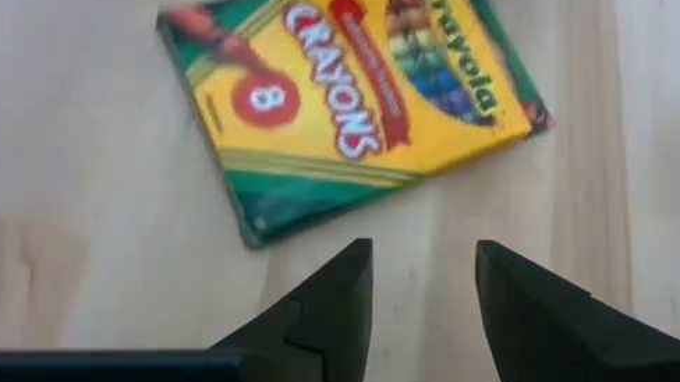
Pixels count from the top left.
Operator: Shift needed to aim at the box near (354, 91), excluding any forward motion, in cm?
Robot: left 1.9 centimetres / up 3.4 centimetres
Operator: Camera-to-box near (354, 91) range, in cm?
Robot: around 13.3 centimetres
